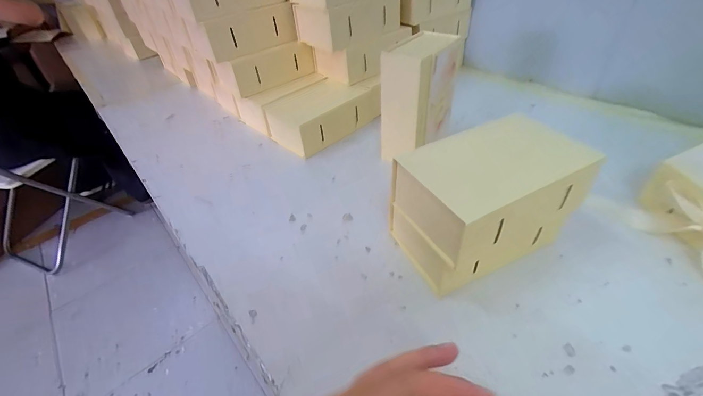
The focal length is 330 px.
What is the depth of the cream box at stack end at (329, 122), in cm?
57.8
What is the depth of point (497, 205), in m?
0.286
